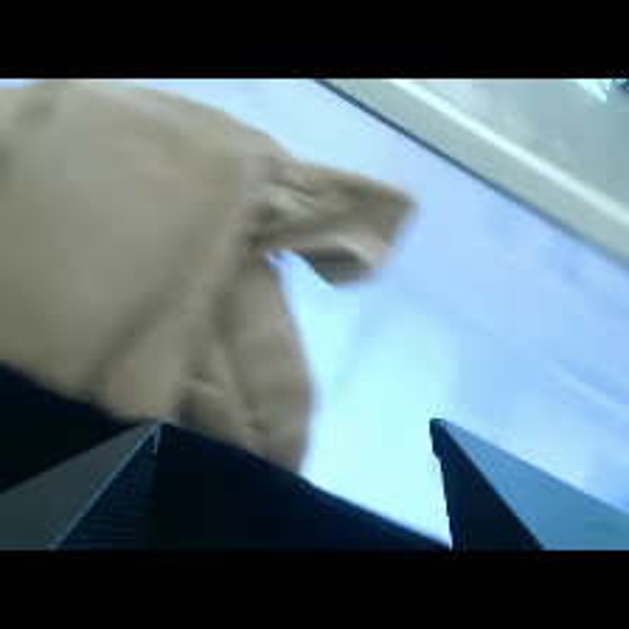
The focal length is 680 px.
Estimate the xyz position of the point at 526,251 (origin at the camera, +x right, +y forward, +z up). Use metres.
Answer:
(0.194, 0.560, 0.062)

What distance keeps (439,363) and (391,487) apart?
0.103 meters

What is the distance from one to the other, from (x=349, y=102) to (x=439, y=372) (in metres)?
0.268

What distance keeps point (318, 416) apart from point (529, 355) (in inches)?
7.07

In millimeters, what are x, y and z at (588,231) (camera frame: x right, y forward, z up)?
(259, 592, 83)

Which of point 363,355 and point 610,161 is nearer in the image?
point 363,355

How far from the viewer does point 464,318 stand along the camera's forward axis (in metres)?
0.506

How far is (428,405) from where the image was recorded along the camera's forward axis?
459mm

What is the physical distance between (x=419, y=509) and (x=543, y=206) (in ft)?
1.028

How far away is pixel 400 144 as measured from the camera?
0.588 meters

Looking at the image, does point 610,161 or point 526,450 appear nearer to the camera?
point 526,450

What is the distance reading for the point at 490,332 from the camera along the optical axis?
0.505m

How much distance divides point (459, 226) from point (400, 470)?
0.739 feet

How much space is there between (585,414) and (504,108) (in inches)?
12.42

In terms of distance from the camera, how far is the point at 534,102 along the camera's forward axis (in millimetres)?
666

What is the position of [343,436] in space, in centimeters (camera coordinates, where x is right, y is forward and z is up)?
(3.2, 43.0, -7.0)

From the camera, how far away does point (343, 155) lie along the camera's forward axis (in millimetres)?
561

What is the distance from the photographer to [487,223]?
56.5 cm

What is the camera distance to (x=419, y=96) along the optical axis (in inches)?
24.13

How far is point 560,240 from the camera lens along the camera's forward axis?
578 millimetres
